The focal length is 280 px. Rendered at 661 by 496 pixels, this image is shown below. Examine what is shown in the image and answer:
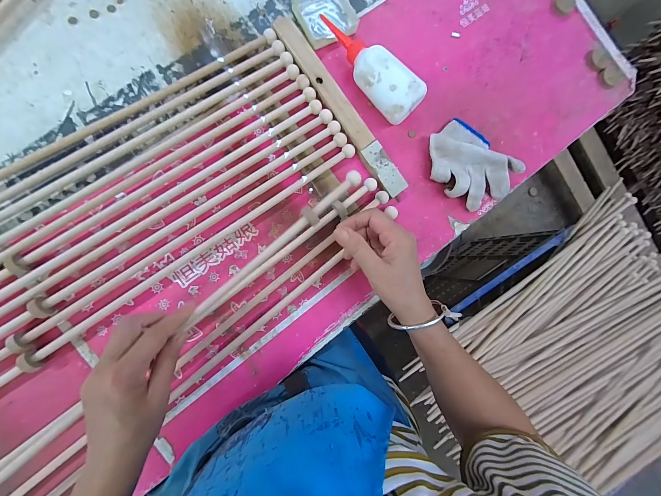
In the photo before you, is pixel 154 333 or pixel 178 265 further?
pixel 178 265

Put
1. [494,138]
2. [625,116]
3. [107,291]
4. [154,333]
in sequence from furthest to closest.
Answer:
1. [625,116]
2. [494,138]
3. [107,291]
4. [154,333]

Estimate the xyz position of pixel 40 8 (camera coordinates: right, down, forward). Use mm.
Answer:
(-371, -306, 360)

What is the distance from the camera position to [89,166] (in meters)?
0.362

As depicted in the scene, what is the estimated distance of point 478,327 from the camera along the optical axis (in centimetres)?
67.3

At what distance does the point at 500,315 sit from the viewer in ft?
2.231

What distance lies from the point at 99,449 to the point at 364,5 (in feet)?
2.047

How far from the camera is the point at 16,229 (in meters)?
0.345

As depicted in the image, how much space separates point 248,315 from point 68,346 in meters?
0.219

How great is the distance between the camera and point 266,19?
0.406 meters

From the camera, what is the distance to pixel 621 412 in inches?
27.37

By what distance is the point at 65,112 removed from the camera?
1.188 ft

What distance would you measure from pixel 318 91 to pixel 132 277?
355mm

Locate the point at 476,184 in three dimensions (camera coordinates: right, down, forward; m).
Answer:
(0.215, -0.093, 0.416)

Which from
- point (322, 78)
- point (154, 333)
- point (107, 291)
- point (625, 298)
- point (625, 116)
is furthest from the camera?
point (625, 116)

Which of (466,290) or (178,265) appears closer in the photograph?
(178,265)

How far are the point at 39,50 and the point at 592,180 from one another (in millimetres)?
1529

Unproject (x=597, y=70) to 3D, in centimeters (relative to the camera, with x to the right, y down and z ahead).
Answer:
(44.2, -29.5, 46.7)

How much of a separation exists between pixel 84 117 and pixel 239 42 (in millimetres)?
229

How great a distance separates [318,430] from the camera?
0.235m

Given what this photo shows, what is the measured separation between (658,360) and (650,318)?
0.110 metres

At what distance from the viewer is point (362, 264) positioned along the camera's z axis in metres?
0.307
